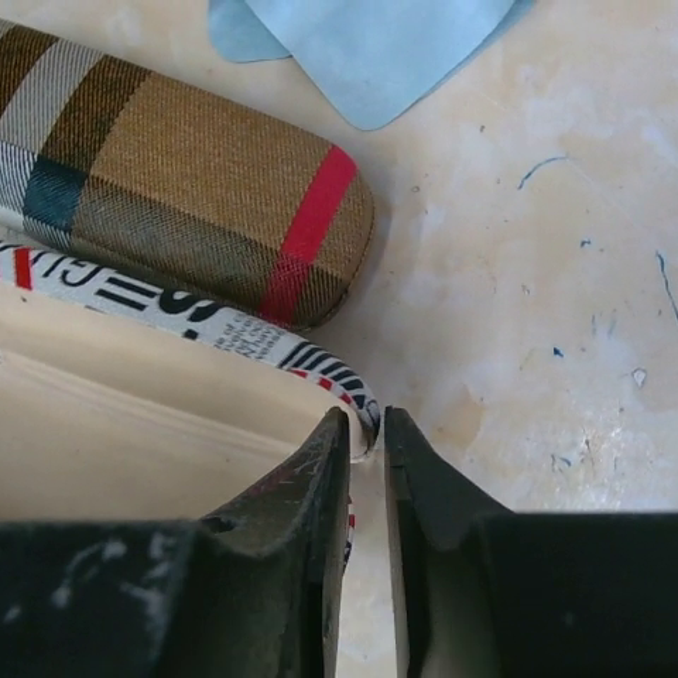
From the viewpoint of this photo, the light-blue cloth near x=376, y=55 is 17.9 centimeters away.
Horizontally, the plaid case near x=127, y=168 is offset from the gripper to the left.
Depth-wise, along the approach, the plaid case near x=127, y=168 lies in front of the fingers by 5.6 centimeters.
